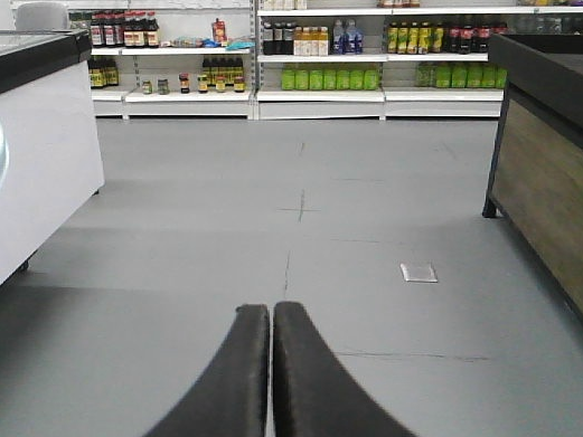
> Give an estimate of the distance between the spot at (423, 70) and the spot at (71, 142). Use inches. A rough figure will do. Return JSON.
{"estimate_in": 120}
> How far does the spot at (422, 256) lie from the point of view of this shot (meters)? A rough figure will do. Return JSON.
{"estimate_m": 2.14}
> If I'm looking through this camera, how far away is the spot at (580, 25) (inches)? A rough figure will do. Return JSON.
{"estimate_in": 152}
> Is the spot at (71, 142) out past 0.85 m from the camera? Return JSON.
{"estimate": true}
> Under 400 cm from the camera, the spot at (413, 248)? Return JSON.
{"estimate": true}
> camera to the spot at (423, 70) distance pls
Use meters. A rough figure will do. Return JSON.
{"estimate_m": 4.10}
